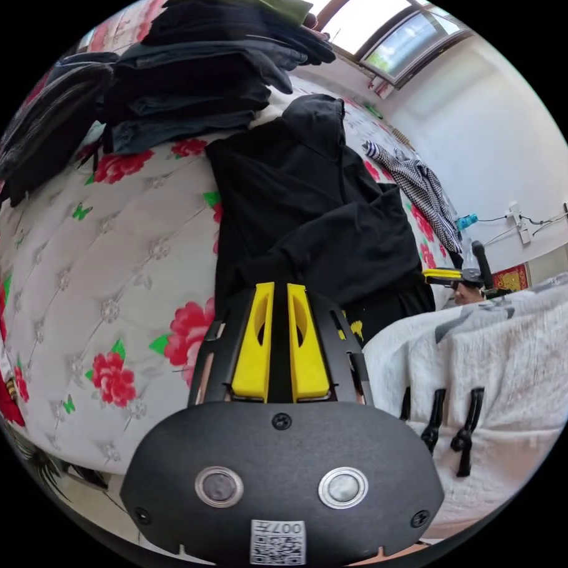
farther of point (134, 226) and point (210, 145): Point (210, 145).
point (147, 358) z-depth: 20.5 cm.
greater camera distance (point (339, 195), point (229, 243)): Point (339, 195).
